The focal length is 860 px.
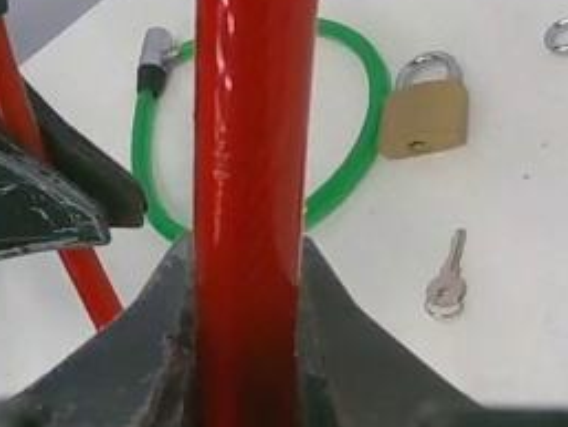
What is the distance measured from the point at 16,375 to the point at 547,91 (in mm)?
365

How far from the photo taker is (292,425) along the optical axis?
10.9 cm

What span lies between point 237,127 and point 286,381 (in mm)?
33

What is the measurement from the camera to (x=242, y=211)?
0.097m

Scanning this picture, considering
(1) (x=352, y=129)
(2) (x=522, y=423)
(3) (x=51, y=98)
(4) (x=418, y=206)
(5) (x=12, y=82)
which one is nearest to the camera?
(2) (x=522, y=423)

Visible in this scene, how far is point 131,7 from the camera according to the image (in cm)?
75.2

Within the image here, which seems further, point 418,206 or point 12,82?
point 418,206

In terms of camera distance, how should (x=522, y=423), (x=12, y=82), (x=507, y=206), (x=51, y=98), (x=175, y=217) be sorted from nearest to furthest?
1. (x=522, y=423)
2. (x=12, y=82)
3. (x=507, y=206)
4. (x=175, y=217)
5. (x=51, y=98)

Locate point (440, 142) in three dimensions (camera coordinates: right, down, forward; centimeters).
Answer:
(8.6, -3.9, 47.3)

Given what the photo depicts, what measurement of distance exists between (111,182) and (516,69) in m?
0.279

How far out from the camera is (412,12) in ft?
1.828

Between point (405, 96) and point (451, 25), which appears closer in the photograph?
point (405, 96)

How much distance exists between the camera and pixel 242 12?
0.088 m

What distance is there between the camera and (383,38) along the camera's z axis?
55.7 centimetres

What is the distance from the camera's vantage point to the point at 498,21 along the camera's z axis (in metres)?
0.513

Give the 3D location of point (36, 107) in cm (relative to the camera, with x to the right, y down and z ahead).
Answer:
(-8.8, -3.8, 30.0)

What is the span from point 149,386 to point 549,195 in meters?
0.375

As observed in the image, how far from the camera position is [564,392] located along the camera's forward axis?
371 millimetres

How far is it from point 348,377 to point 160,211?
0.480m

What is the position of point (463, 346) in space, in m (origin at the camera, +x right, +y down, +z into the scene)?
(0.083, 0.061, 0.407)

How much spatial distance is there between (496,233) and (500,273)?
23 millimetres

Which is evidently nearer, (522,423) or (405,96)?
(522,423)

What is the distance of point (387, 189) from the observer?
1.585 ft
